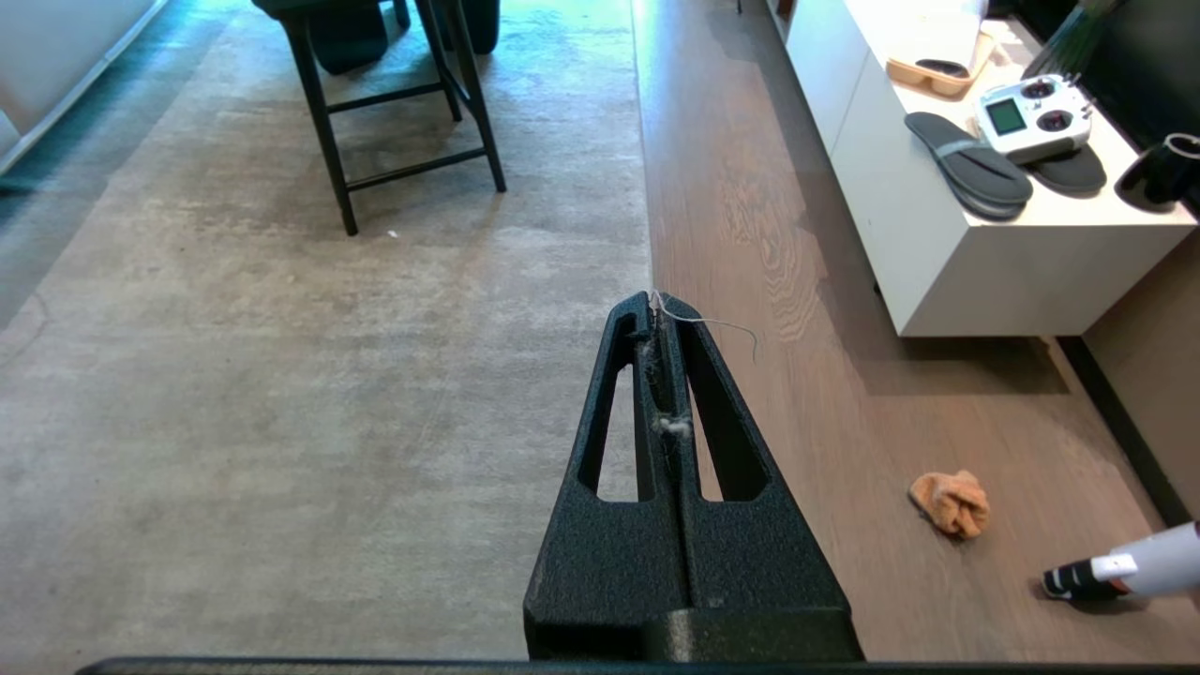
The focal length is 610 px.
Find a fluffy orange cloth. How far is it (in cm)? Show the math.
Location: (948, 495)
Endpoints: (932, 521), (977, 480)
Size in pixels = sqrt((977 - 932)^2 + (521 - 480)^2) = 61 px
Real size ≈ 10.6 cm
Distance = focal length * real size / size in pixels = 610 * 10.6 / 61 = 106.0 cm
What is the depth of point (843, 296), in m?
1.422
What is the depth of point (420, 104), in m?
1.882
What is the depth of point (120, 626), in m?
0.985
